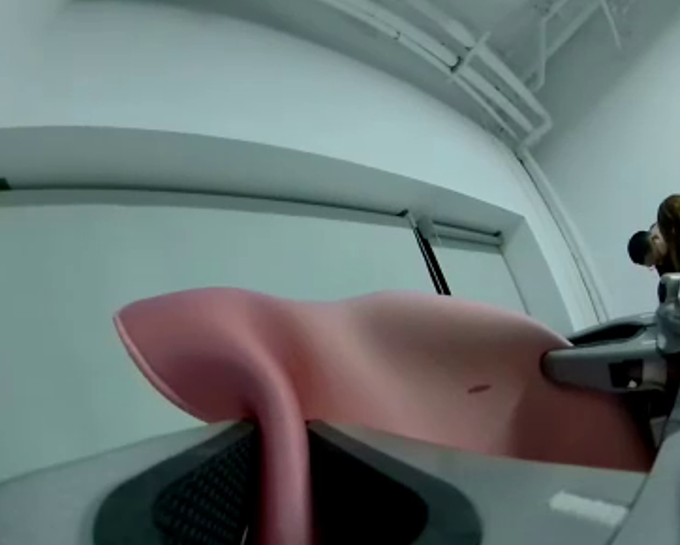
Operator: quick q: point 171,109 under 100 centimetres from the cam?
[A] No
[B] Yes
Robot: [B] Yes
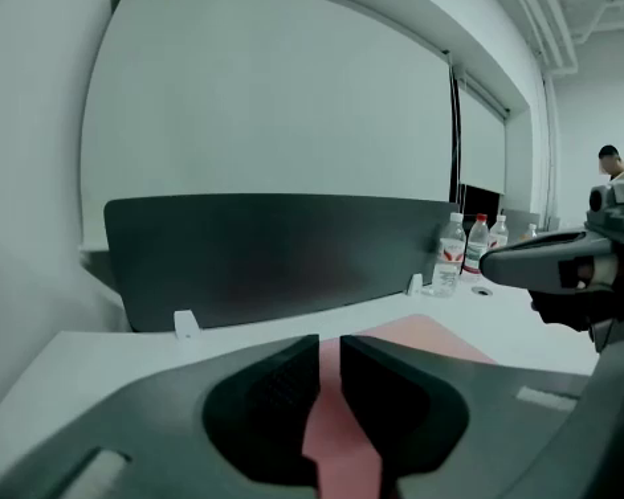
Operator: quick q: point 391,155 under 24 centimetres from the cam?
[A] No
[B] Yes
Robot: [A] No
